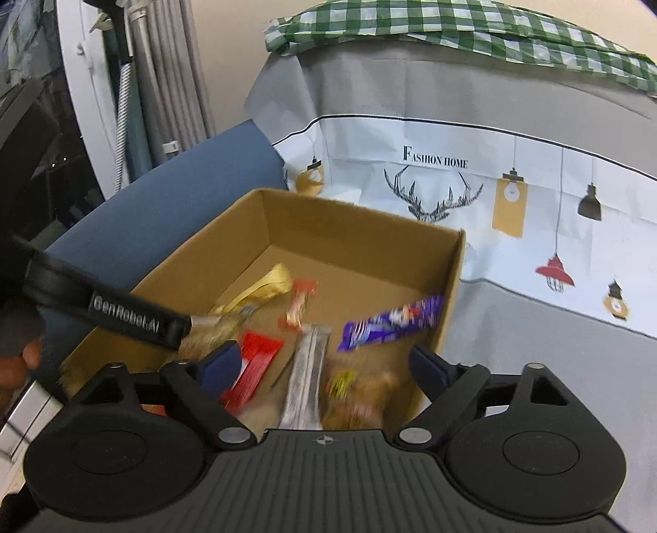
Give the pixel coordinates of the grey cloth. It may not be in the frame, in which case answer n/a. (472, 98)
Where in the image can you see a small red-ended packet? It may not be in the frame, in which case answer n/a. (299, 303)
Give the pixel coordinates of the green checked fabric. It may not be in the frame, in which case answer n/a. (451, 30)
